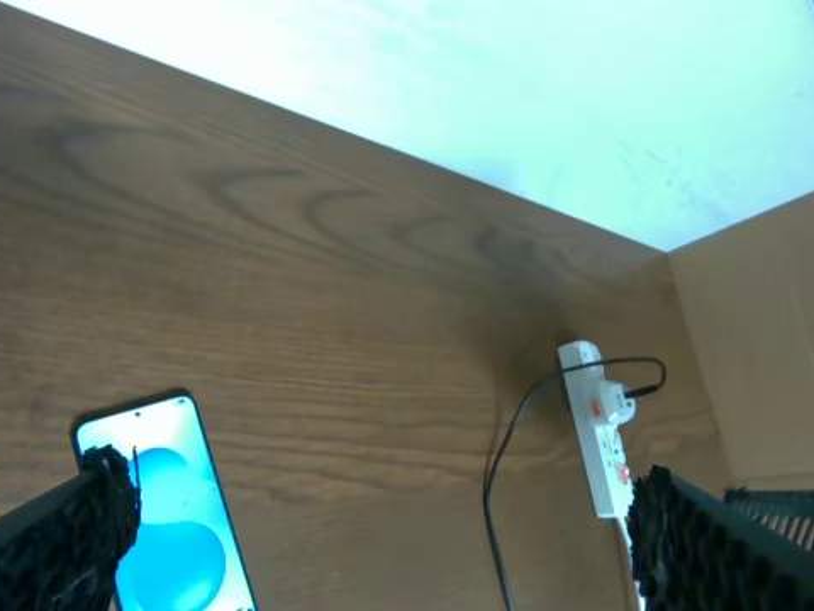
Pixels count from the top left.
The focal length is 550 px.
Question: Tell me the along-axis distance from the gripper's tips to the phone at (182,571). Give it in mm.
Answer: 154

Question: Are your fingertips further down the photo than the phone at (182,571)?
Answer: no

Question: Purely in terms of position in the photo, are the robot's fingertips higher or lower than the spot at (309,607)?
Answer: higher

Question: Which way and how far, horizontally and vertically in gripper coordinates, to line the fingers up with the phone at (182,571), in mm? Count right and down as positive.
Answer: -123, 215

